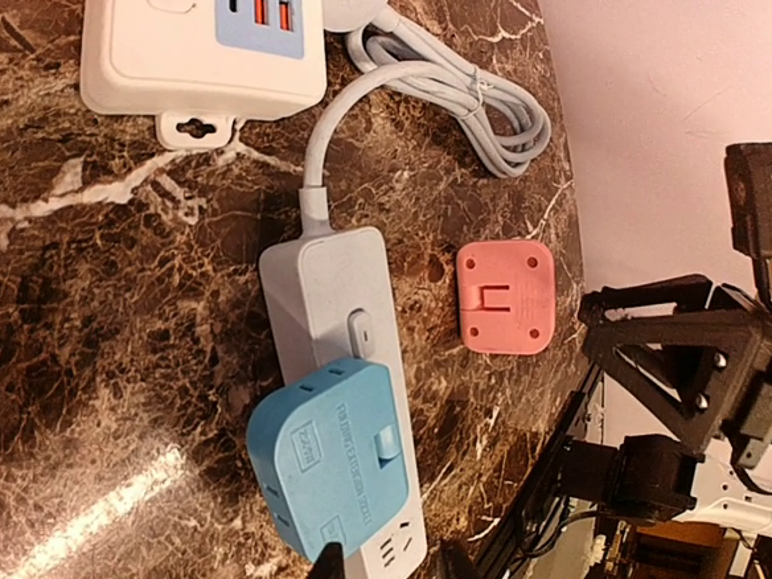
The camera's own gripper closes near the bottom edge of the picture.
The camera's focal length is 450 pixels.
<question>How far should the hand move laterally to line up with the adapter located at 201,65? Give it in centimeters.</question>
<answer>Left by 5.3 cm.</answer>
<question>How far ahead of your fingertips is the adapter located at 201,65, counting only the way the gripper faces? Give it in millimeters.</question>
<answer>61 mm.</answer>
